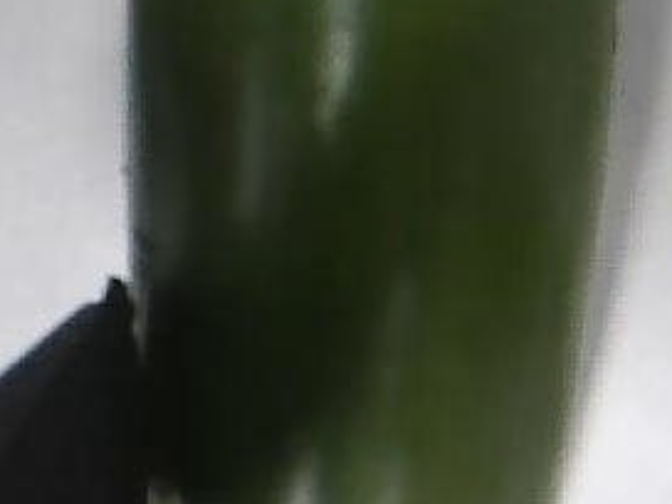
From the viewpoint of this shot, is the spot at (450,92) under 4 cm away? no
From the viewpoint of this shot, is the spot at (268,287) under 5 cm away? no
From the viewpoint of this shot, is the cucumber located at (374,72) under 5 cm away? no
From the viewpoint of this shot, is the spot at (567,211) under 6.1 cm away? no
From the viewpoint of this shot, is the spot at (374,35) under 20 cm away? yes
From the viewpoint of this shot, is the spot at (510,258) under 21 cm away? yes
